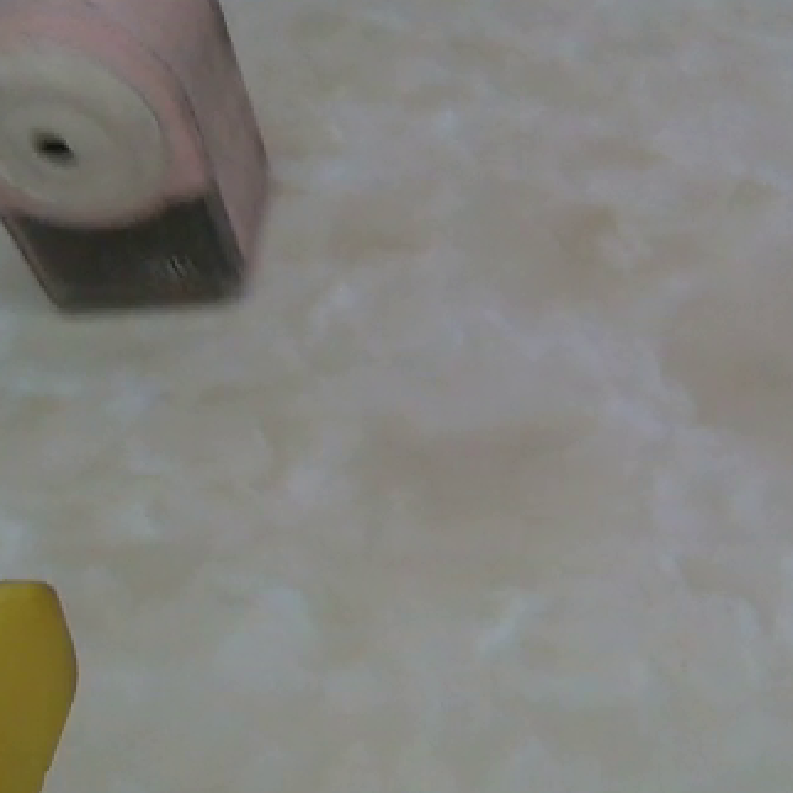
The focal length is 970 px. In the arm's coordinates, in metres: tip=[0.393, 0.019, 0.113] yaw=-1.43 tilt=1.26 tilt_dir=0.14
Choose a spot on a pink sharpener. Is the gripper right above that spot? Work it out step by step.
Pink sharpener: at (102, 121)
Where the gripper would land: below the image
Offset right in the image ≈ -0.103 m
Offset up in the image ≈ 0.139 m
Image right, in the arm's axes = (cos(yaw), sin(yaw)) = (cos(-1.43), sin(-1.43)) = (0.140, -0.990)
Image up, in the arm's axes = (-sin(yaw), cos(yaw)) = (0.990, 0.140)
Move = offset right × image right + offset up × image up = -0.103 × (0.140, -0.990) + 0.139 × (0.990, 0.140) = (0.123, 0.121) m
New position = tip + move = (0.393, 0.019) + (0.123, 0.121) = (0.516, 0.140) m
Length of the move = √(0.123² + 0.121²) = 0.173 m
Lined up (within 0.02 m)? 0.173 ≥ 0.02, so no
